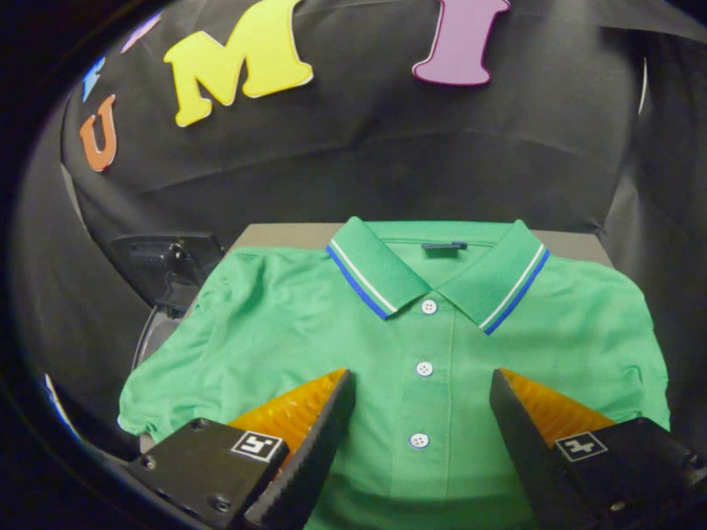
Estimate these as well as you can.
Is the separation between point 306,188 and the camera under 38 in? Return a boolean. True
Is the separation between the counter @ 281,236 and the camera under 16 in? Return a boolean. True
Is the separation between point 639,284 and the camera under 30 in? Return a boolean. True
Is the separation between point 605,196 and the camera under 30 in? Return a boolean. True
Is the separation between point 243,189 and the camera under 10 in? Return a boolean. False
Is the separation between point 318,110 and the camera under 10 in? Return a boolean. False
